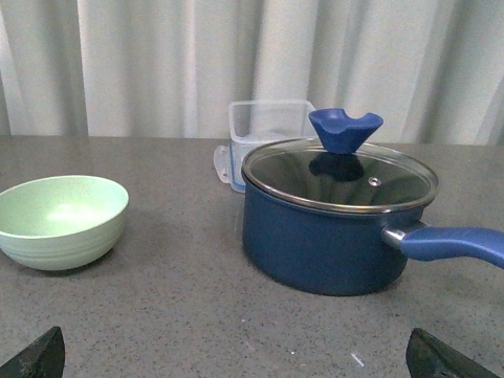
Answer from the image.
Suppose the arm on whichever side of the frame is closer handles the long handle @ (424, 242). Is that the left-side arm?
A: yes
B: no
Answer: B
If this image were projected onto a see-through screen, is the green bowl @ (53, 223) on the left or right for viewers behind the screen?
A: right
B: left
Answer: A
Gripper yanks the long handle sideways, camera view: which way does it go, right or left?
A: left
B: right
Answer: A
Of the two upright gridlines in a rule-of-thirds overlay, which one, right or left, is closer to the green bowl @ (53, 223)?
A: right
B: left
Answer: B
